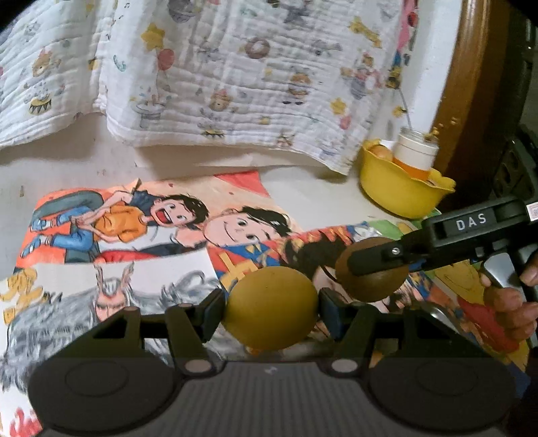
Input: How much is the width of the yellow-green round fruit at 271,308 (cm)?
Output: 5.2 centimeters
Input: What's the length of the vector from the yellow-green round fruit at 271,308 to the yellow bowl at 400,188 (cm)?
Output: 36.1 centimeters
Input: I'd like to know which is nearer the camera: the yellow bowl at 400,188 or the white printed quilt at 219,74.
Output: the white printed quilt
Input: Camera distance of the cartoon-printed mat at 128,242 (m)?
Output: 0.252 meters
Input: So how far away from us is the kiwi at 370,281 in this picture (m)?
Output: 0.185 meters
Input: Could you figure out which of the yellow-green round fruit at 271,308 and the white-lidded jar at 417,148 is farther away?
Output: the white-lidded jar
